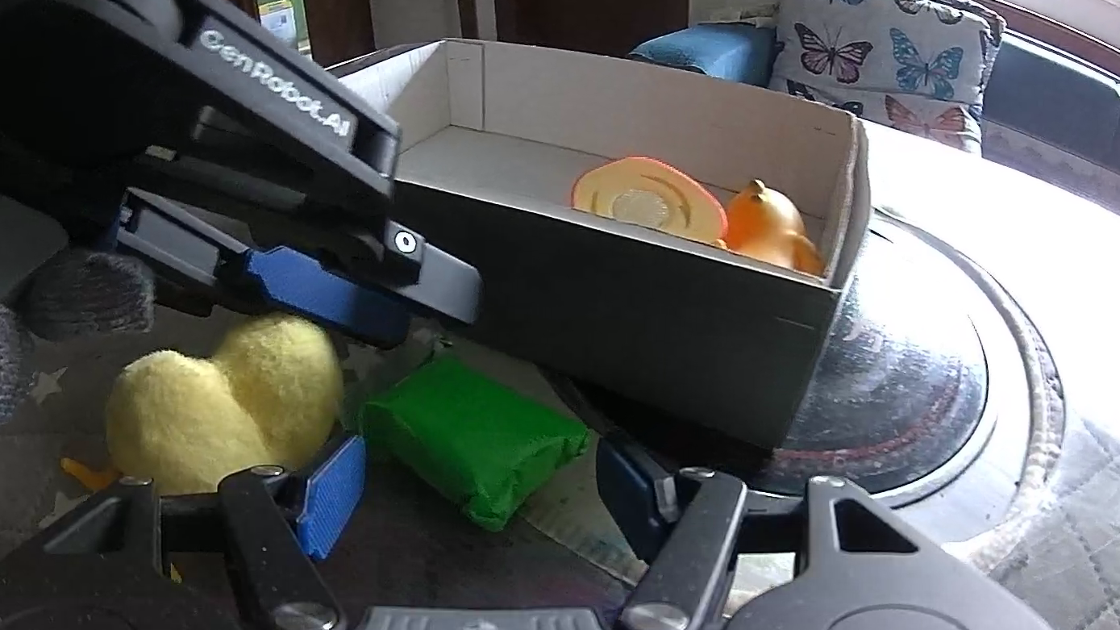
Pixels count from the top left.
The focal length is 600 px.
Q: If I want a cropped picture showing the yellow plush toy without the round black hotplate, should I cut from the left or right side?
A) left
B) right
A: B
Q: A curtain drawn across the picture starting from the left side would cover which first, the green packet at (482, 444) or the round black hotplate?
A) the round black hotplate
B) the green packet
A: B
Q: From the viewpoint of someone looking back toward the camera, is the yellow plush toy right of the green packet at (482, 444)?
A) yes
B) no
A: A
